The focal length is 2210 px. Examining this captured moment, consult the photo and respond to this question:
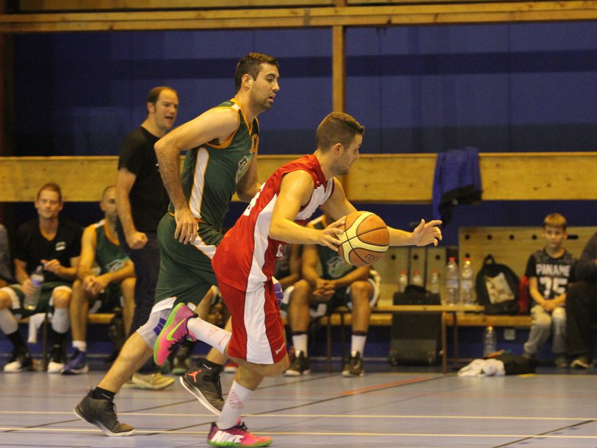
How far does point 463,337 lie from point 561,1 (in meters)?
3.20

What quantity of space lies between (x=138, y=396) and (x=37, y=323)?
4726 millimetres

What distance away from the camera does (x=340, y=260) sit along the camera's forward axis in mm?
18063

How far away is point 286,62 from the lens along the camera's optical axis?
22440 mm

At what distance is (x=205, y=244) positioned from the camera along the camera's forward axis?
10522 millimetres

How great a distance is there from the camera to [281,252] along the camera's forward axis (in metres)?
9.59

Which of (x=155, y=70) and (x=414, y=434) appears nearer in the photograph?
(x=414, y=434)

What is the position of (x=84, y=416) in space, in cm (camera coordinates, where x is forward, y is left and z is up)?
(1030, 100, -90)

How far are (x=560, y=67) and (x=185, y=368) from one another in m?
5.69

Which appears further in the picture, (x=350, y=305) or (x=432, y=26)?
(x=432, y=26)

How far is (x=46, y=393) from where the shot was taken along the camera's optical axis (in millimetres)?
14518

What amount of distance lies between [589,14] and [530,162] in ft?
4.69

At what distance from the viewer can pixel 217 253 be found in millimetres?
9647

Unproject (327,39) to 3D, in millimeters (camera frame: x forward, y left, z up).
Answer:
(22206, -296, 1854)

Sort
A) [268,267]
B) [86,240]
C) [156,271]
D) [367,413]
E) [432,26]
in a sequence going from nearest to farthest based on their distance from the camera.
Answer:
[268,267]
[367,413]
[156,271]
[86,240]
[432,26]

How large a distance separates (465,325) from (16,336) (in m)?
3.85

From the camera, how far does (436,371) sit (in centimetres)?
1772

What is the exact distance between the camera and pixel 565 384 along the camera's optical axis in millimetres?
15362

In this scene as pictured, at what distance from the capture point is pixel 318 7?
2213 centimetres

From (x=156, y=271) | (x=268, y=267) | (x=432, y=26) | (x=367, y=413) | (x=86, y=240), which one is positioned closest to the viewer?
(x=268, y=267)

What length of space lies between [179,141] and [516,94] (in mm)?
11515

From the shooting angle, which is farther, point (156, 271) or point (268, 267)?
point (156, 271)

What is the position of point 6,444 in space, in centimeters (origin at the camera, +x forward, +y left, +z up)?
(985, 130, -98)
